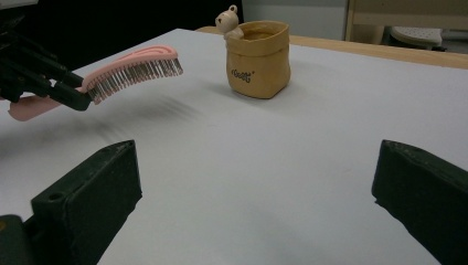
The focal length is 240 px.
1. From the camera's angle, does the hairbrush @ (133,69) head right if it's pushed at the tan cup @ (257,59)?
yes
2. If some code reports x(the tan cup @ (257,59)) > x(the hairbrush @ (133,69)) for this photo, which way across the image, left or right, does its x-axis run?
right
